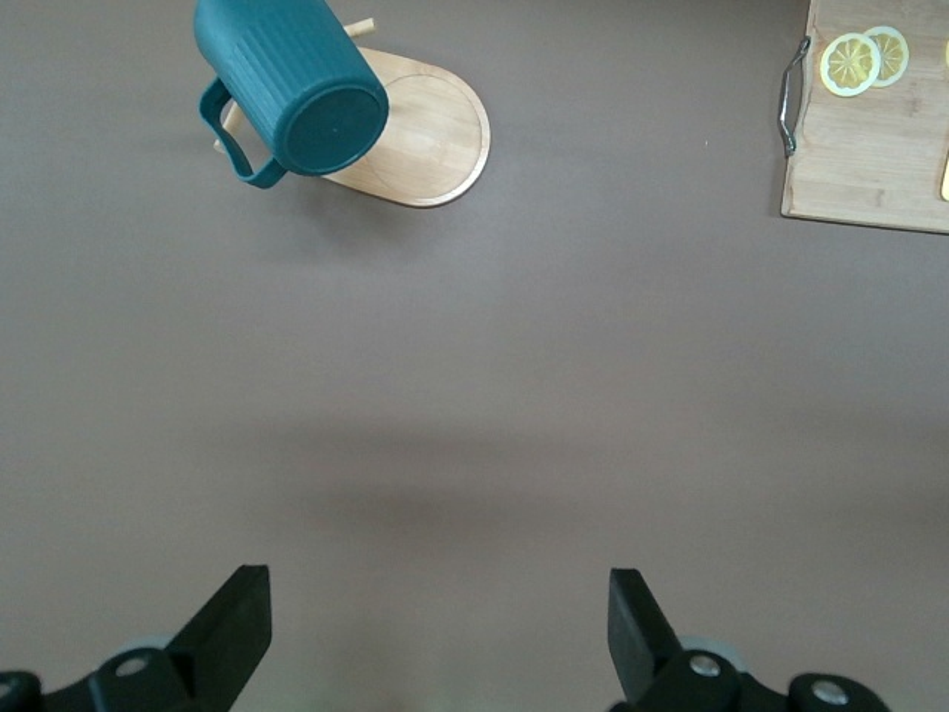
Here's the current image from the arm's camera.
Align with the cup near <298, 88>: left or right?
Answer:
left
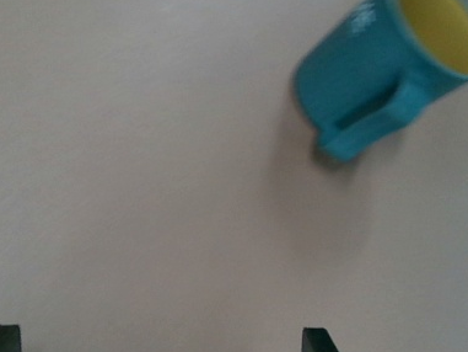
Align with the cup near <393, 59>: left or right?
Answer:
right
